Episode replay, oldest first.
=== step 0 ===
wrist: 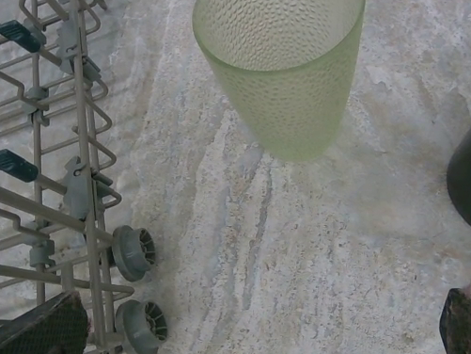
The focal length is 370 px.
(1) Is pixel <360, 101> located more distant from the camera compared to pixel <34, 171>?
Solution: yes
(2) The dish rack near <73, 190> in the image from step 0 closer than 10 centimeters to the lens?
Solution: no
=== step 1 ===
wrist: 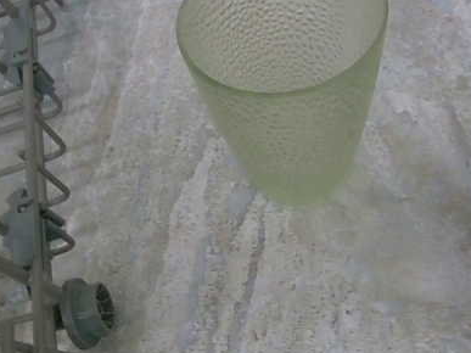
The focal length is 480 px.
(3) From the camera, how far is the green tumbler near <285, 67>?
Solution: 24.1 centimeters
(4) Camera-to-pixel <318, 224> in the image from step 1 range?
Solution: 25.8 centimeters
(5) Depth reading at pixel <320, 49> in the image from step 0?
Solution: 21.7 centimeters
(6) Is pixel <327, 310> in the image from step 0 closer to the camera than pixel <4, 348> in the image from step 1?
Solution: no
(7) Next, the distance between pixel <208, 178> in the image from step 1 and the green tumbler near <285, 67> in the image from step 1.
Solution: 8.2 centimeters
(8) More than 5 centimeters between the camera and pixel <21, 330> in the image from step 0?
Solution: yes
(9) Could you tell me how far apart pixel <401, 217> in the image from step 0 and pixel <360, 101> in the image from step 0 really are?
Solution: 9.0 centimeters
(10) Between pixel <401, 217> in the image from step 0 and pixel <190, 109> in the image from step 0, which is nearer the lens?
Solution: pixel <401, 217> in the image from step 0
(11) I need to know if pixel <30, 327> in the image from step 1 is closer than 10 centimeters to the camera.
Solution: no
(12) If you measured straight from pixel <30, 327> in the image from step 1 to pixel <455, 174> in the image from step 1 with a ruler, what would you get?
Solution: 24.8 centimeters
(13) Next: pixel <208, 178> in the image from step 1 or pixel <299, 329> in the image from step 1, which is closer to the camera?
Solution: pixel <299, 329> in the image from step 1
